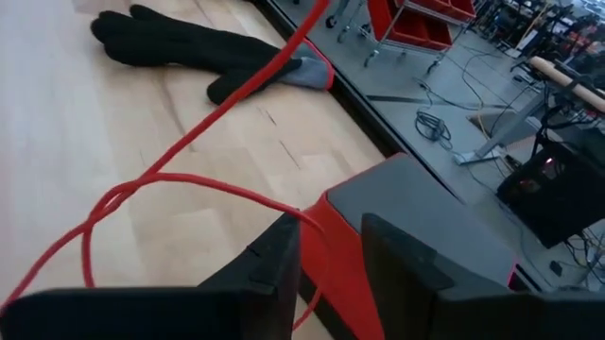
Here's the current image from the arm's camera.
### Tell me the gap between the fingertips and the black glove at column 147, row 41. Tell me briefly.
22.7 cm from the fingertips.

